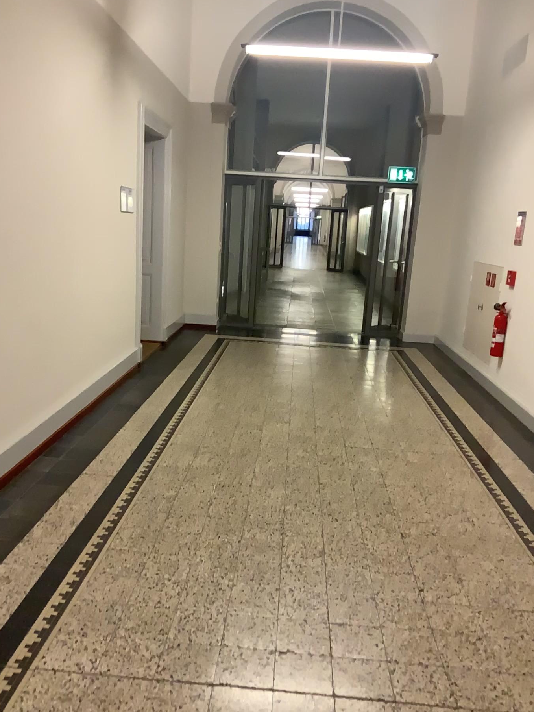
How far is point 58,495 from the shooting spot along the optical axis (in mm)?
3356

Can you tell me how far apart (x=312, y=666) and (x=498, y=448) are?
2.79 m

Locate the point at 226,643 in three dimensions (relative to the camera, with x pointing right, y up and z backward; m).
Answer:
(-0.15, -1.04, -2.30)

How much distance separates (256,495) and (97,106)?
10.3 ft

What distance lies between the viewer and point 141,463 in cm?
388

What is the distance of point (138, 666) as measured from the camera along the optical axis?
2149 mm

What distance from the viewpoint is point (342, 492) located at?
3.66 metres

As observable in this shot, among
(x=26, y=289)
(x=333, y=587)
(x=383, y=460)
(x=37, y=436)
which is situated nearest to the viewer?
(x=333, y=587)

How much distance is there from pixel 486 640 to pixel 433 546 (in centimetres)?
71

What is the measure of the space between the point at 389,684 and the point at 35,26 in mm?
3677

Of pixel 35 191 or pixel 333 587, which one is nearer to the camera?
pixel 333 587

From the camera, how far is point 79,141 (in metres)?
4.31

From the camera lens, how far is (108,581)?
264 centimetres

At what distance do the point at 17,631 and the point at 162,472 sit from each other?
155 cm

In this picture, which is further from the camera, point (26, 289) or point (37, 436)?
point (37, 436)

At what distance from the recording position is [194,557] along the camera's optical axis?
2.87 m

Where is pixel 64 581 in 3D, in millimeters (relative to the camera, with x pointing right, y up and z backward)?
(-838, -933, -2612)

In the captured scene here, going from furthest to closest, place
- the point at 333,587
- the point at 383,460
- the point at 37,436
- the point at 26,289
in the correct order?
the point at 383,460
the point at 37,436
the point at 26,289
the point at 333,587

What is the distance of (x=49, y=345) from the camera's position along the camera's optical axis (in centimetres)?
399

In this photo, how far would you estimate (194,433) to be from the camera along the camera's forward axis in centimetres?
447

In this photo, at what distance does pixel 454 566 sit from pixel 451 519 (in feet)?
1.66

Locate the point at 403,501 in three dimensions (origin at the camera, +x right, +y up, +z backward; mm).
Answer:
(780, -829, -3592)
